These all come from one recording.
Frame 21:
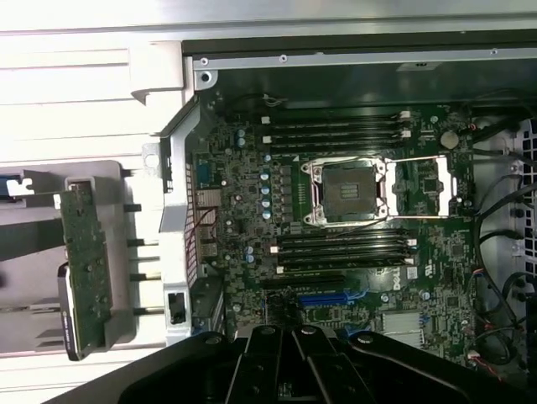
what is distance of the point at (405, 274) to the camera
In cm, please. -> Depth: 36.6 centimeters.
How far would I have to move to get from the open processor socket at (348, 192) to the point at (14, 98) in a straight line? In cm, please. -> I'd say 38.6 centimeters.
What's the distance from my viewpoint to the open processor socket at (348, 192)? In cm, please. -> 35.8 centimeters from the camera.
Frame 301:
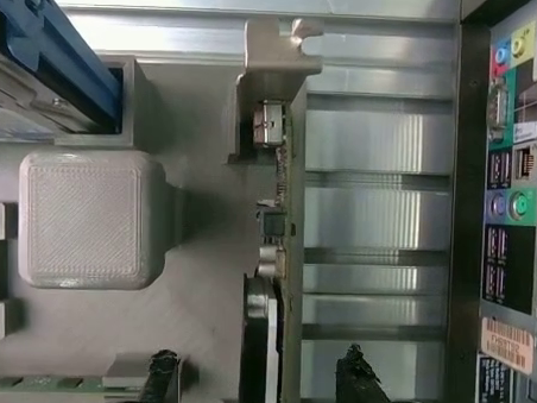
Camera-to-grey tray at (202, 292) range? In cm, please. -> Roughly 23.2 centimeters from the viewpoint.
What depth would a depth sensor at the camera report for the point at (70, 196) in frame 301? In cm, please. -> That's 9.2 centimeters.
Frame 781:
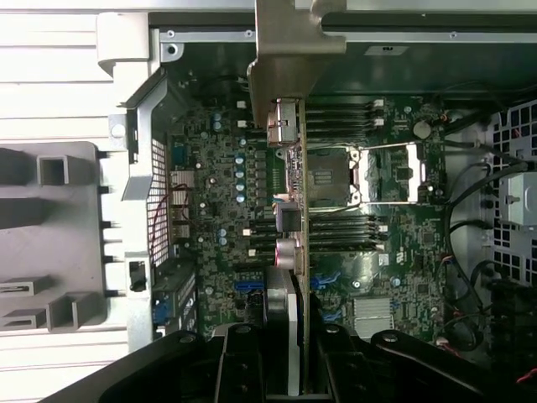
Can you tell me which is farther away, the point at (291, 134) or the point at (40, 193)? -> The point at (40, 193) is further away.
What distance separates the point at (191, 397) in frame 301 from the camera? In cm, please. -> That's 23.0 centimeters.
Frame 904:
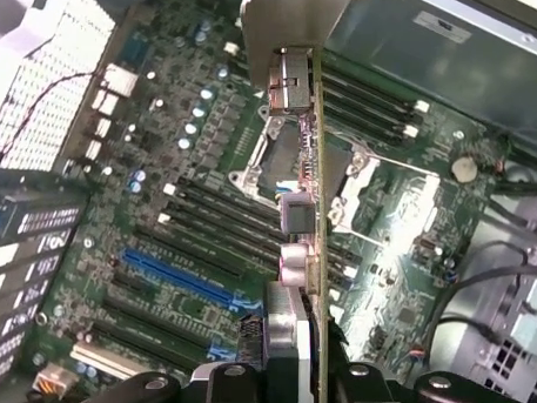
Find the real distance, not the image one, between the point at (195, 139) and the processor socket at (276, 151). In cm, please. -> My estimate is 6.3 centimeters.
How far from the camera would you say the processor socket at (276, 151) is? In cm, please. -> 35.5 centimeters or so.
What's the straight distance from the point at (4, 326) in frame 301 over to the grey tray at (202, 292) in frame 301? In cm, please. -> The distance is about 9.5 centimeters.
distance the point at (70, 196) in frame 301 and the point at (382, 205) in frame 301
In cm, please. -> approx 18.5 centimeters
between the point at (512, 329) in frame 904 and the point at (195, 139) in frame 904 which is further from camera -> Farther: the point at (195, 139) in frame 904
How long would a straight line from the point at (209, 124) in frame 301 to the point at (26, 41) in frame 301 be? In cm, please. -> Around 12.9 centimeters.
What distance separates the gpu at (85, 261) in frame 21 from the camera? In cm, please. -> The depth is 31.1 centimeters.
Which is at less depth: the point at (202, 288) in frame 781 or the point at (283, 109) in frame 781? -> The point at (283, 109) in frame 781.
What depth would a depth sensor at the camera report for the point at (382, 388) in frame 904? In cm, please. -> About 10.1 centimeters from the camera.
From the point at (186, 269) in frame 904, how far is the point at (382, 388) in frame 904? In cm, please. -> Close to 27.2 centimeters.
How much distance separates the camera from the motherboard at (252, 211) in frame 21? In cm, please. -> About 35.8 centimeters.
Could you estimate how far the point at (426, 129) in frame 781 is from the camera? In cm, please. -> It's roughly 36.4 centimeters from the lens.
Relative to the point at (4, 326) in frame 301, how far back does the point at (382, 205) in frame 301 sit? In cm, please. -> About 3.8 centimeters.
